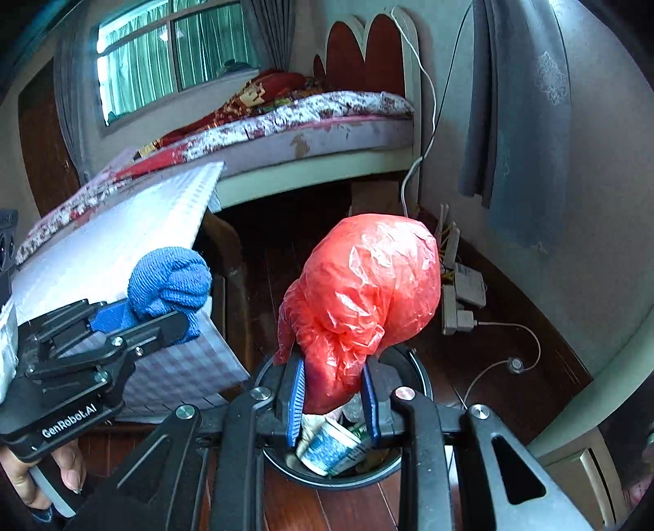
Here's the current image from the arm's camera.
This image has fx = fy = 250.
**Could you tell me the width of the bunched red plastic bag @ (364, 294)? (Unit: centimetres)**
5.3

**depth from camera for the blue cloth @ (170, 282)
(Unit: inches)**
4.5

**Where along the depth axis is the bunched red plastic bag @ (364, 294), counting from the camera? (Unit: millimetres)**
95

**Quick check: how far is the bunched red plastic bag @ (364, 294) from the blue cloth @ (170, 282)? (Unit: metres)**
0.099

